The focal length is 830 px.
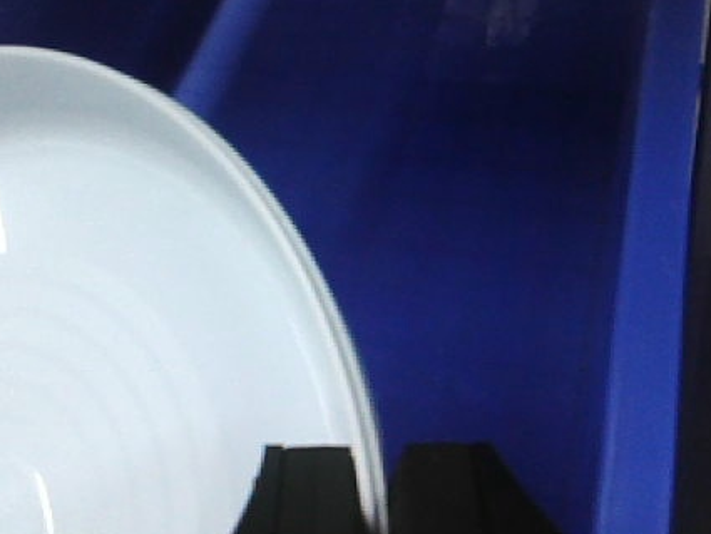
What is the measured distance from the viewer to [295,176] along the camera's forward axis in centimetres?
48.6

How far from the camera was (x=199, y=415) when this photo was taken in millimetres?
148

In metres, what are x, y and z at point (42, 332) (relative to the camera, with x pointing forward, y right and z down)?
(0.162, -0.060, 0.013)

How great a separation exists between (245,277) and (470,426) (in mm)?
259

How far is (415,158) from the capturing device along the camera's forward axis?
480mm

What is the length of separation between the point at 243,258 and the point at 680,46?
0.18 m

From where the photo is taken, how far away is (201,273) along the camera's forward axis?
0.15 meters

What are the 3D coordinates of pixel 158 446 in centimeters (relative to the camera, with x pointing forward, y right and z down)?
(15.2, -3.6, 3.3)

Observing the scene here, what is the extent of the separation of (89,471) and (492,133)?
1.205 feet

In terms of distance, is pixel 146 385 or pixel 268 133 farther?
pixel 268 133

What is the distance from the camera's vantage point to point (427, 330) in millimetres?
415

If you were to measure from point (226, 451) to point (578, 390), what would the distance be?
0.27m

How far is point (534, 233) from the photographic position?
43.8 centimetres

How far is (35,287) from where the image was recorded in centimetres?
16.3

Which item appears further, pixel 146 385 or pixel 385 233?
pixel 385 233

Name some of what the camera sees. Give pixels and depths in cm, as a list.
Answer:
- blue bin (509, 205): 45.1 cm
- plate (42, 389): 16.1 cm

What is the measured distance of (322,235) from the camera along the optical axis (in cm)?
46.0

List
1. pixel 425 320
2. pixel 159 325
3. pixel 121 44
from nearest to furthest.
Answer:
pixel 159 325
pixel 425 320
pixel 121 44
